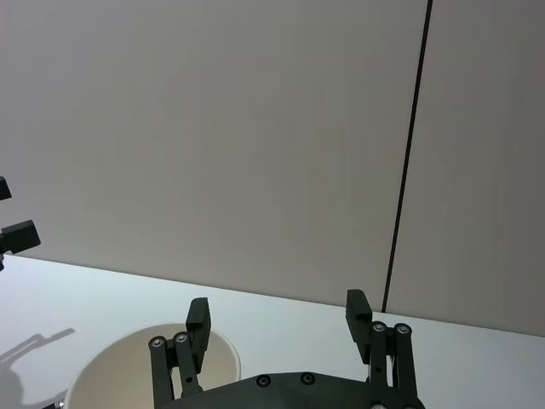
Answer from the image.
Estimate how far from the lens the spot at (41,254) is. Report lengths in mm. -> 520 mm
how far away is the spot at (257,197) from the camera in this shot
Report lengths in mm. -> 398 mm
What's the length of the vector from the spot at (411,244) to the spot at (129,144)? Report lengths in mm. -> 354 mm
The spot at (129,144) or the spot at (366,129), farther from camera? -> the spot at (129,144)
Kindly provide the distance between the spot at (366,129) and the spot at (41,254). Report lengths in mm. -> 514 mm
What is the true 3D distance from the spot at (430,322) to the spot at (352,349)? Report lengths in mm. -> 108 mm
